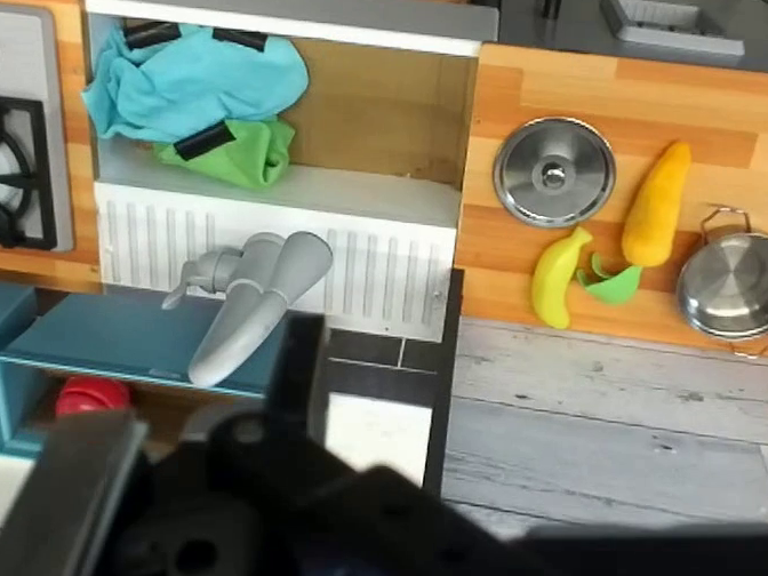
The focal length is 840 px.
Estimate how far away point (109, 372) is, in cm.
71.5
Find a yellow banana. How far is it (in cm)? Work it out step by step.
Pixel: (557, 277)
Edge pixels: (544, 324), (568, 235)
Size in pixels = √((568 - 544)² + (324 - 235)²) = 92 px
True size ≈ 8.1 cm
Distance from the camera = focal length · true size / size in pixels = 840 · 8.1 / 92 = 74.0 cm
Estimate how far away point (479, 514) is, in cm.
53.2
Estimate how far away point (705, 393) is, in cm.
67.4
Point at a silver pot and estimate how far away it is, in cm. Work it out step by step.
Pixel: (742, 282)
Edge pixels: (714, 337), (766, 234)
Size in pixels = √((766 - 714)² + (337 - 234)²) = 115 px
True size ≈ 9.2 cm
Distance from the camera = focal length · true size / size in pixels = 840 · 9.2 / 115 = 67.2 cm
